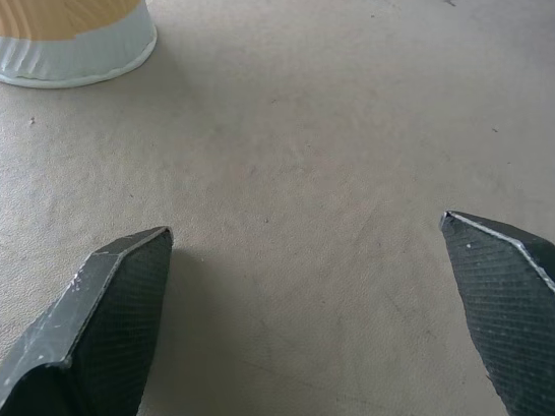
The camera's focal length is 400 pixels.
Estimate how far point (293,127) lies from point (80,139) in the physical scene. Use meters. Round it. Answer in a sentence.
From point (80,139) to point (293,127) it is 0.07 meters.
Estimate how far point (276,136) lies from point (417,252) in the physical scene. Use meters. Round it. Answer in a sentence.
From point (417,252) to point (276,136) it is 0.06 meters.
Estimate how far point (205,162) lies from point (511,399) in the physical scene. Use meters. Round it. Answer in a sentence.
From point (511,399) to point (205,162) it is 0.10 meters.
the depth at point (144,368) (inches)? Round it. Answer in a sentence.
In camera coordinates, point (144,368) has a depth of 3 inches.
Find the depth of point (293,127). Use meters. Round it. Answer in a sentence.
From the lens, point (293,127) is about 0.14 meters away.
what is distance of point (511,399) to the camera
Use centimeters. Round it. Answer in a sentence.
In camera coordinates, point (511,399) has a depth of 7 centimeters.
